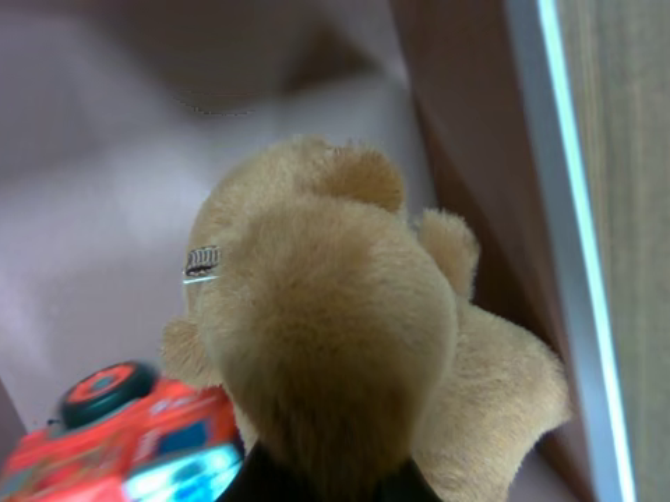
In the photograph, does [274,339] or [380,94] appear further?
[380,94]

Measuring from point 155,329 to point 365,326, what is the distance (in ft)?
0.422

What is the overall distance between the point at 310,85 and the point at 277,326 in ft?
0.379

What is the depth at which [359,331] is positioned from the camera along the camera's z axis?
0.079 metres

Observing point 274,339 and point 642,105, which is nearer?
point 274,339

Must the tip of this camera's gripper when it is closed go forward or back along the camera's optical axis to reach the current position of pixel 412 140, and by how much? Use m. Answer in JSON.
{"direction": "forward", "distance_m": 0.081}

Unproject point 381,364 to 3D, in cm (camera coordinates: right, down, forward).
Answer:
(0.8, 1.9, 7.8)

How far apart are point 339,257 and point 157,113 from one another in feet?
0.378

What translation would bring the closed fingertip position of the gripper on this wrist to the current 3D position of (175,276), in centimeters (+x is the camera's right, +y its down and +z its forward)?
(-6.3, -2.4, 8.2)

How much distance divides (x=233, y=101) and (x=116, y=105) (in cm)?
4.1

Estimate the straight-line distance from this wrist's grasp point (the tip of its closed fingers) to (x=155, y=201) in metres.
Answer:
0.115

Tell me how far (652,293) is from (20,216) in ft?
0.864

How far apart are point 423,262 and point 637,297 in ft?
0.536

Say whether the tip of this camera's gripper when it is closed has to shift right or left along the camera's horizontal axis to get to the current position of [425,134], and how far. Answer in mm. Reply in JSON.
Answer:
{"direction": "right", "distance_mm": 34}

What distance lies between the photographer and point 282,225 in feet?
0.293

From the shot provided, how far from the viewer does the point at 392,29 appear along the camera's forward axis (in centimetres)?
16.6

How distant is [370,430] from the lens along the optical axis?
0.238 ft

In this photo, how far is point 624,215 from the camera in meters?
0.192

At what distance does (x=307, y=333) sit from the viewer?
0.256ft

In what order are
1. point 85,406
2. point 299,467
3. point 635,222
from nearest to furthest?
point 299,467, point 85,406, point 635,222

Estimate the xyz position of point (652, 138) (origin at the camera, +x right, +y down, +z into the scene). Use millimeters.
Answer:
(133, -47, 186)

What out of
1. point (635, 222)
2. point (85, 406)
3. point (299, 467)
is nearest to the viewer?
point (299, 467)

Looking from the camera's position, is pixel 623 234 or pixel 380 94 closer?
pixel 380 94

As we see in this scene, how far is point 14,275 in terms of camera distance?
171mm

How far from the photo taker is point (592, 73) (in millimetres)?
178

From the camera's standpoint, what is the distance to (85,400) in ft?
0.495

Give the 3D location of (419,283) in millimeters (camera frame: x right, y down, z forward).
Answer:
(16, 6, 86)
